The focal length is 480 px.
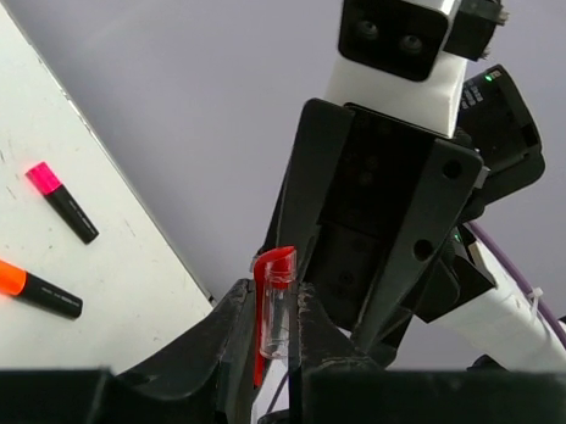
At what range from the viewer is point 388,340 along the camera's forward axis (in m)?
0.22

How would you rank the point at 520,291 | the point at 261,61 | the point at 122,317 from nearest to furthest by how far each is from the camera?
1. the point at 520,291
2. the point at 122,317
3. the point at 261,61

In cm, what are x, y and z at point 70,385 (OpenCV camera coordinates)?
(-1.5, 1.3, 3.4)

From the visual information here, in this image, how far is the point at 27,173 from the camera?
1.788 ft

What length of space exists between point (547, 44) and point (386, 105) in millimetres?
501

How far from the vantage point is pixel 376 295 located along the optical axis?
18.0 centimetres

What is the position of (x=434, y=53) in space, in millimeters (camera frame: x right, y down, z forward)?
(58, -61, 185)

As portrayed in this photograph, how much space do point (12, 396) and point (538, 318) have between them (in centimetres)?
41.6

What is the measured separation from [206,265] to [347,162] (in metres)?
0.63

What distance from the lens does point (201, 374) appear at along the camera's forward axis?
0.247 ft

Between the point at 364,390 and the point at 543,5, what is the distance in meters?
0.67

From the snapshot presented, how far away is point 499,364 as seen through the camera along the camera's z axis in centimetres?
40.3

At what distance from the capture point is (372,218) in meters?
0.21

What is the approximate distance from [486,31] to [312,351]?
14.4 cm

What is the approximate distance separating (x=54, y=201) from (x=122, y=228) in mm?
114

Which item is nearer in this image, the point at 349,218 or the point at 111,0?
the point at 349,218

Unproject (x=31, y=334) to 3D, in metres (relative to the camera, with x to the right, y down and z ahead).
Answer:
(-0.245, 0.119, 0.461)

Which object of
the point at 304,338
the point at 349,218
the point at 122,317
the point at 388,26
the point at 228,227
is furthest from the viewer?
the point at 228,227

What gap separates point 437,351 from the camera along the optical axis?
2.600 ft

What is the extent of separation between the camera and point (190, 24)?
2.167 ft

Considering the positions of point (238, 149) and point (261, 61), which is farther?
point (238, 149)

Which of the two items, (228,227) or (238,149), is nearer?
(238,149)

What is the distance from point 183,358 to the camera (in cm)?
8.4
